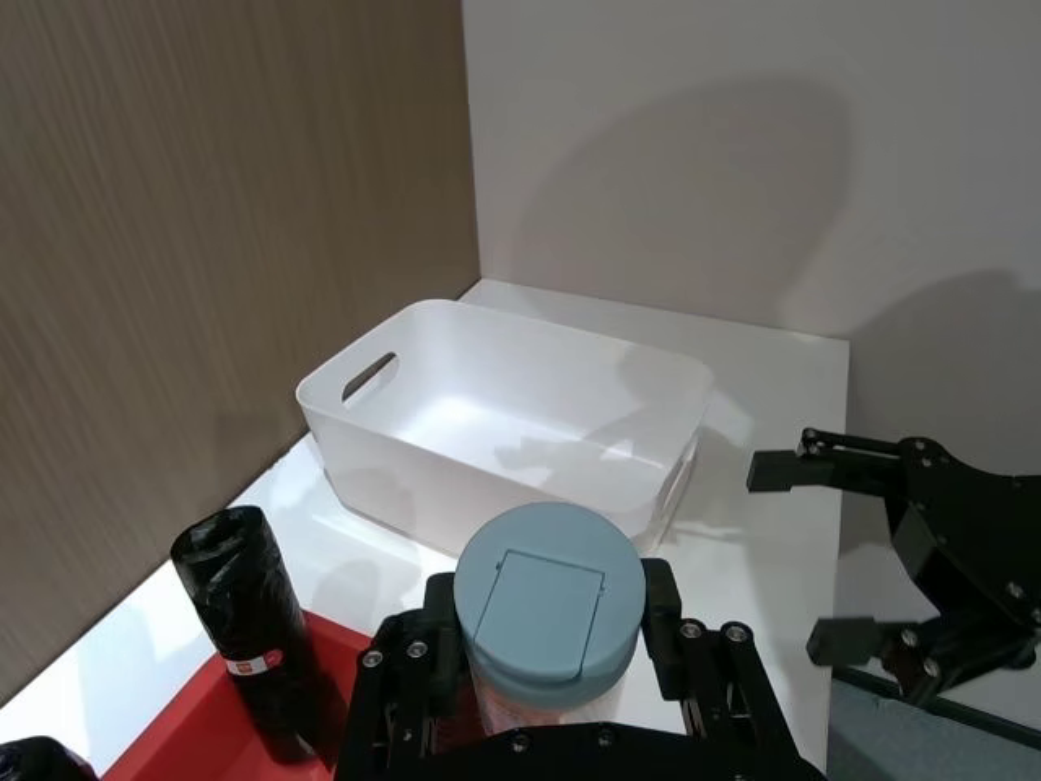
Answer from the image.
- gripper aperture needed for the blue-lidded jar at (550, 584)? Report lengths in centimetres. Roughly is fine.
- around 5 centimeters
